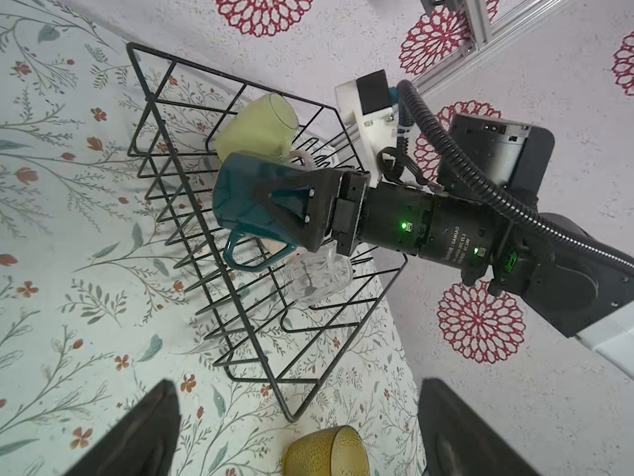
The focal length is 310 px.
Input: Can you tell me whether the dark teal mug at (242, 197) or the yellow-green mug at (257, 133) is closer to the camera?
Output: the dark teal mug
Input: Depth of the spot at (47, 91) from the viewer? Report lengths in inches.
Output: 12 inches
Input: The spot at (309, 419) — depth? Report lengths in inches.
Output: 17 inches
